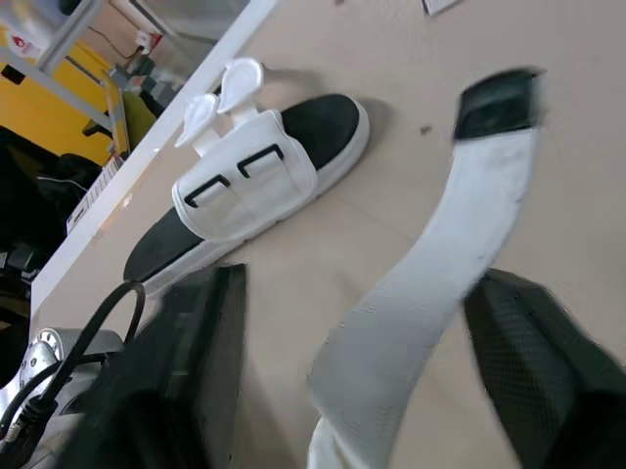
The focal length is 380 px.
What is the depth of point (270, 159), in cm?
25.8
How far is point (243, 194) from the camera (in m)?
0.274
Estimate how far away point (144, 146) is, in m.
0.625
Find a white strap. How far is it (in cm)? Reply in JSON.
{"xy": [368, 366], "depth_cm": 7.6}
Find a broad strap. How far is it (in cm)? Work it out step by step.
Location: (255, 173)
Edges: (183, 223), (300, 144)
Span in the image = √((300 − 183)² + (223 − 144)²) = 141 px
True span ≈ 10.3 cm
Depth = focal length × true span / span in the image = 380 × 10.3 / 141 = 27.8 cm
